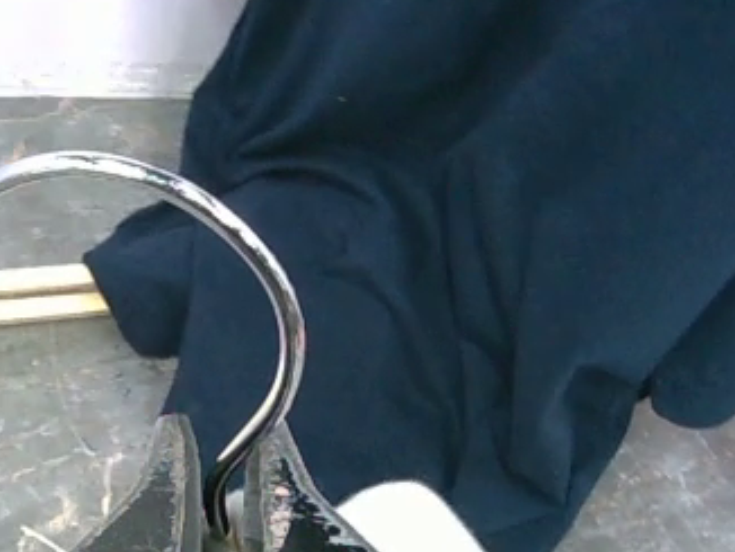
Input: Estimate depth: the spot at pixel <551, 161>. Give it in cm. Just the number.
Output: 42.5
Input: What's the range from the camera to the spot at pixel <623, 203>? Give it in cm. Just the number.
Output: 39.0
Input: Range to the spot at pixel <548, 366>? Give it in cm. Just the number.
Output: 41.5
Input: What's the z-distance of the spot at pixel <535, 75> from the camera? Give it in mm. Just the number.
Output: 422
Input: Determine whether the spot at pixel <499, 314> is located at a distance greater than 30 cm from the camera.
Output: Yes.
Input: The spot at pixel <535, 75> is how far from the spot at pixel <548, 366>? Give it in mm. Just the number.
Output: 133
